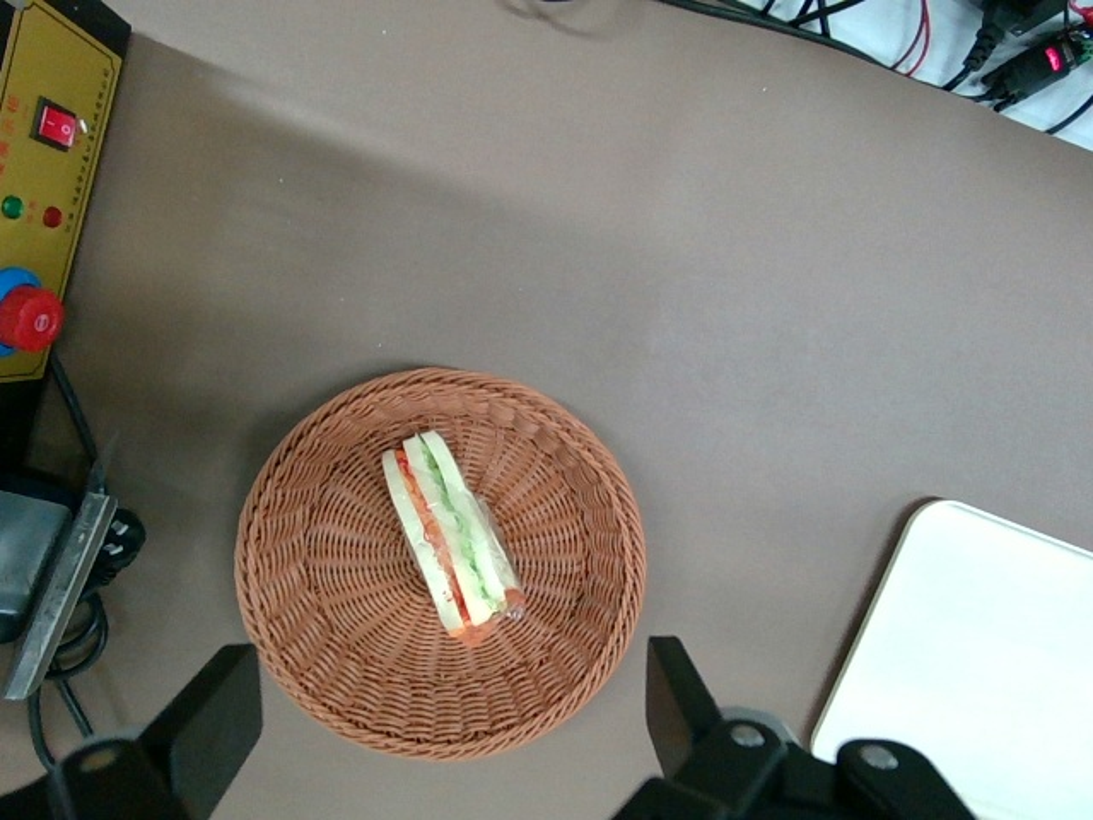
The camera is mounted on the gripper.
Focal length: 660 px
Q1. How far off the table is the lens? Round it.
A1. The lens's height over the table is 52 cm.

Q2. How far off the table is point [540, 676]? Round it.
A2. Point [540, 676] is 3 cm above the table.

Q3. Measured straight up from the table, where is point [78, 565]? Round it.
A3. Measured up from the table, point [78, 565] is at 8 cm.

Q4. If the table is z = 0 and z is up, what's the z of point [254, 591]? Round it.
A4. Relative to the table, the height of point [254, 591] is 5 cm.

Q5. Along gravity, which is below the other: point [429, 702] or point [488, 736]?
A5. The one that's lower is point [429, 702].

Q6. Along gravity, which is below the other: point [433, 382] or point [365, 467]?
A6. Of point [433, 382] and point [365, 467], point [365, 467] is lower.

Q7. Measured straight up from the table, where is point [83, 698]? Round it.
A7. Measured up from the table, point [83, 698] is at 0 cm.

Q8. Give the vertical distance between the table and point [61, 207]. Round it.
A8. Point [61, 207] is 4 cm above the table.

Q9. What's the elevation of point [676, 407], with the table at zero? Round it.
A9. Measured up from the table, point [676, 407] is at 0 cm.

